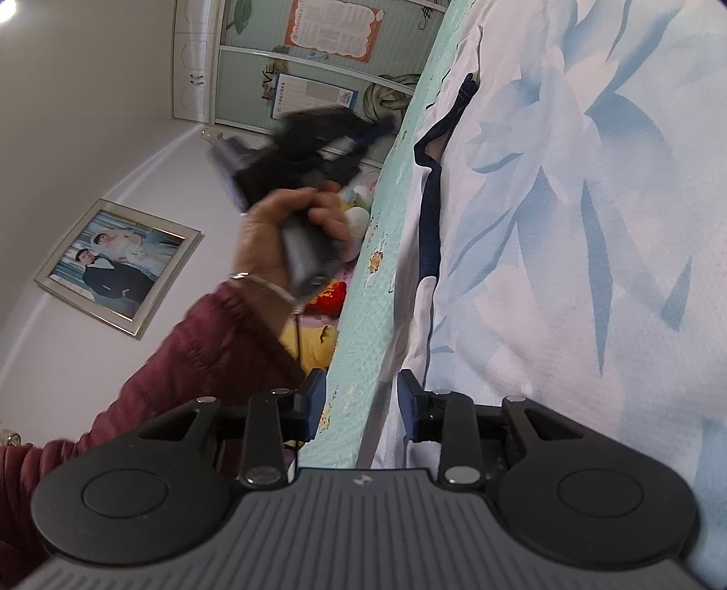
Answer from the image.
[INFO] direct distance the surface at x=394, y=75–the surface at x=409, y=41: 0.28 m.
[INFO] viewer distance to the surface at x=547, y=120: 0.12 m.
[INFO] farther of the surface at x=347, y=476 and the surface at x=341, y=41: The surface at x=341, y=41.
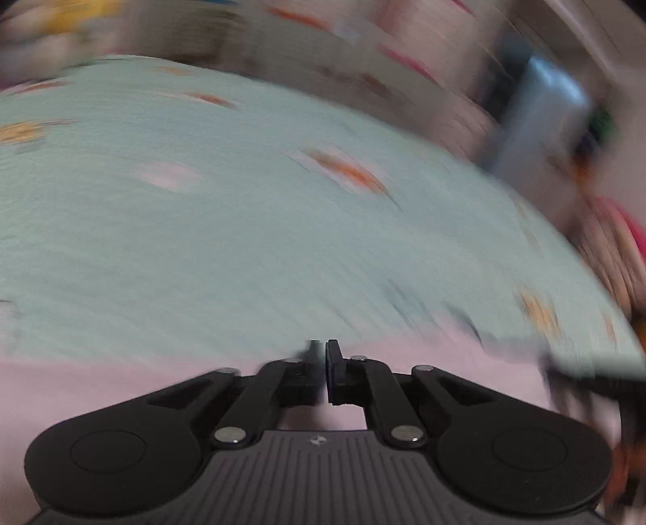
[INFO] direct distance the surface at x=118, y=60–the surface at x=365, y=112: 1.48 m.
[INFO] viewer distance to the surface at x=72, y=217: 0.16 m.
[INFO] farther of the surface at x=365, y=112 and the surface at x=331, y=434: The surface at x=365, y=112.
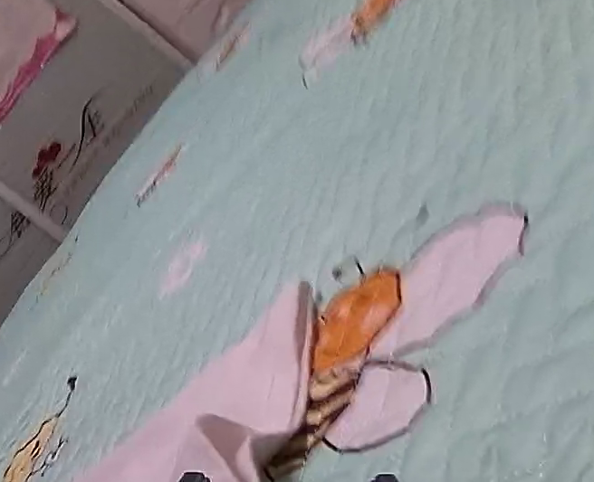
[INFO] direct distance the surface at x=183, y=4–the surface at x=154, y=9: 0.09 m.
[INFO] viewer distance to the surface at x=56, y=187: 2.13 m.
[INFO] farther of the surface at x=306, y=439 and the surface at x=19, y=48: The surface at x=19, y=48.
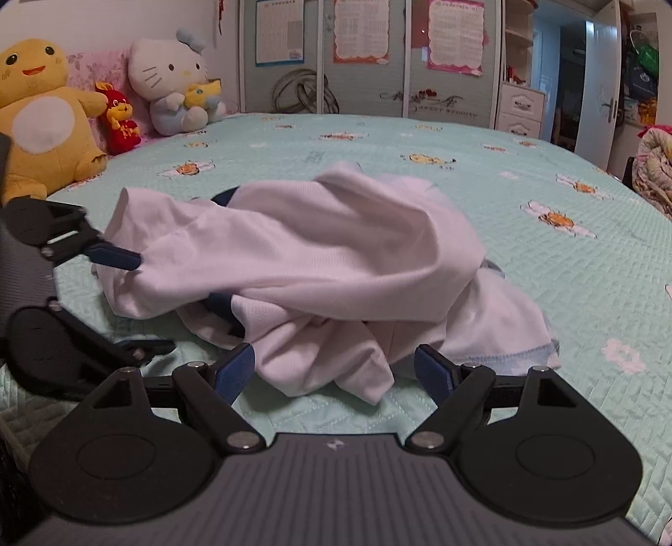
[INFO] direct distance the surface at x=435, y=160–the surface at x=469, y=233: 0.57 m.
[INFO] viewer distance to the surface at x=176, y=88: 1.09 m.
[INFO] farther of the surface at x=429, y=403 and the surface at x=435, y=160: The surface at x=435, y=160.
